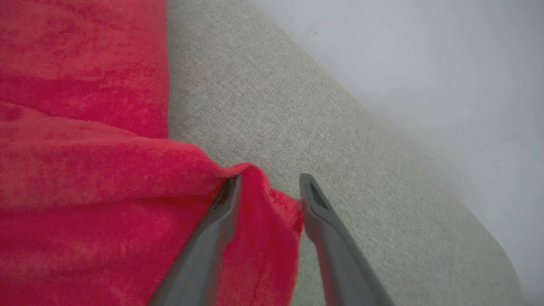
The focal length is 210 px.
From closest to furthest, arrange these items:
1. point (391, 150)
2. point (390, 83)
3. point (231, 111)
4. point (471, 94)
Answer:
point (231, 111) → point (391, 150) → point (471, 94) → point (390, 83)

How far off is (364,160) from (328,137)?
0.032m

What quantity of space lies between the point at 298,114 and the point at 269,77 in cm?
3.3

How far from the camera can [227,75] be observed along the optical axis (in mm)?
134

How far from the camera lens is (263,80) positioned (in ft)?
0.469

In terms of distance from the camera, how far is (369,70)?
0.281 m

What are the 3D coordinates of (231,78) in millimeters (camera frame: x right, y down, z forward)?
(-26, -58, 135)

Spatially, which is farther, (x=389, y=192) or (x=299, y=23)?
(x=299, y=23)

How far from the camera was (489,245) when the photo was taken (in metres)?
0.172

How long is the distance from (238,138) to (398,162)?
0.125 meters

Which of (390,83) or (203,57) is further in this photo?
(390,83)

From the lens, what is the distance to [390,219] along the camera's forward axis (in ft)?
0.465

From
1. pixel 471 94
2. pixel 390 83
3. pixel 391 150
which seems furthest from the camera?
pixel 390 83

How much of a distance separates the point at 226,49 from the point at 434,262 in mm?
204

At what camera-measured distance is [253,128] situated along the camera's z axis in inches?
5.05

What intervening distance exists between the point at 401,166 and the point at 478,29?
6.51 inches

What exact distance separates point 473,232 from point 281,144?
0.180 meters

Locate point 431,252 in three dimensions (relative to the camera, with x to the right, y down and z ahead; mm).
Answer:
(111, 59, 145)

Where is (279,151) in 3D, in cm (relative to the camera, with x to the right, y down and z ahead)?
(0.5, -1.0, 12.9)

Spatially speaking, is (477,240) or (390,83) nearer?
(477,240)

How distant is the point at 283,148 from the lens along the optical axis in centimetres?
13.1

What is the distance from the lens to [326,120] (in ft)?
0.495

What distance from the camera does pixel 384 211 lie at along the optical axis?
14.2 centimetres
